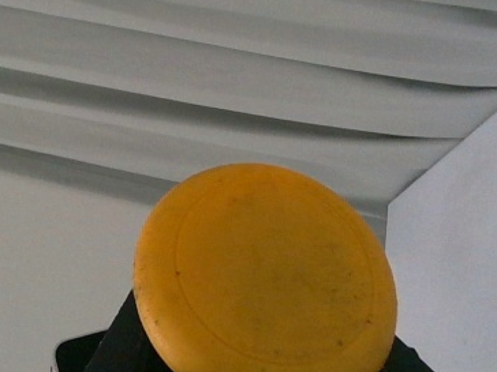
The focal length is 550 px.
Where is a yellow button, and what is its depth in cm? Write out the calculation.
Pixel: (265, 281)
Edge pixels: (134, 291), (395, 291)
Size in the image = 395 − 134 = 261 px
Physical size ≈ 3.6 cm
Depth = focal length × physical size ÷ size in the image = 550 × 3.6 ÷ 261 = 7.6 cm
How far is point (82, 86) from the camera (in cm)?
64.0
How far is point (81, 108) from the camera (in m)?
0.689
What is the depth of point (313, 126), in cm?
66.4
